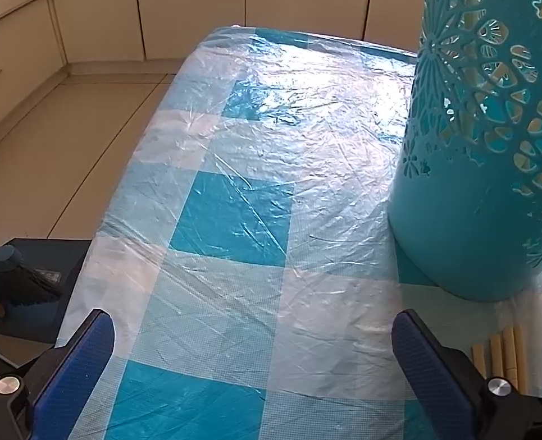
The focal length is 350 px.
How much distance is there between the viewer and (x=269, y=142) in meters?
0.214

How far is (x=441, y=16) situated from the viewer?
9.4cm

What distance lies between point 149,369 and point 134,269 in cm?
4.9

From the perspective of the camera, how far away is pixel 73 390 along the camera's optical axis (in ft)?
0.242

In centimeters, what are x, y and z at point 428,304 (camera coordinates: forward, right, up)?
(14.7, 7.4, -3.9)

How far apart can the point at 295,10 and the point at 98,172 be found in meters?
0.736

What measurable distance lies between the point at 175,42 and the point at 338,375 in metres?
1.175

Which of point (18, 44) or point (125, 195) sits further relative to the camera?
point (18, 44)

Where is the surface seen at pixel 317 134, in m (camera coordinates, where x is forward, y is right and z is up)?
(0.223, 0.031, 0.056)

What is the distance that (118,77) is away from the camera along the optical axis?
3.764ft

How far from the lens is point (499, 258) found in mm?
121

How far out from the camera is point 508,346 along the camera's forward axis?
128mm

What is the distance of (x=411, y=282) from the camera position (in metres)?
0.154

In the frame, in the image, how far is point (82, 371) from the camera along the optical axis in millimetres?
81

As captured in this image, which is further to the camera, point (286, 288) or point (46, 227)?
point (46, 227)

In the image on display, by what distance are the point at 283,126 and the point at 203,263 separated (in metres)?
0.116

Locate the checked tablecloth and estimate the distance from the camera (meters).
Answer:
[197,244], 0.160 meters

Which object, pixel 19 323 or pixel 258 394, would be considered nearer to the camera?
pixel 258 394
